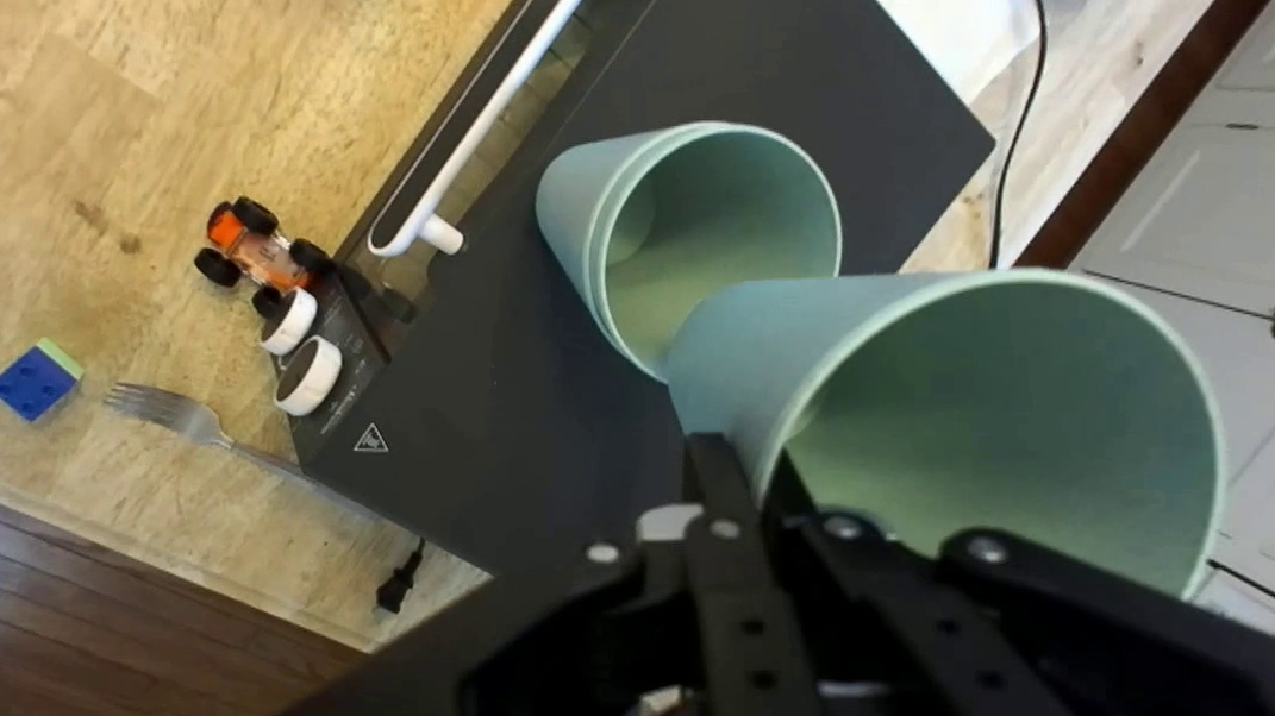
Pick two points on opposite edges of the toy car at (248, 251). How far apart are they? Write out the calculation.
Physical span ≈ 7.0 cm
Edges: (207, 221), (298, 288)
Apparent span = √((298 − 207)² + (288 − 221)²) = 113 px
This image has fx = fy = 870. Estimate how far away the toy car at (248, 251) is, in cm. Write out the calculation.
Depth = focal length × physical span / apparent span = 870 × 7.0 / 113 = 53.9 cm
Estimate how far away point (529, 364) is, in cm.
43.8
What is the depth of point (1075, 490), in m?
0.17
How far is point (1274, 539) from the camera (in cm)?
132.3
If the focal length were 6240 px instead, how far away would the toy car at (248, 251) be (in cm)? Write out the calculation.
Depth = focal length × physical span / apparent span = 6240 × 7.0 / 113 = 386.5 cm
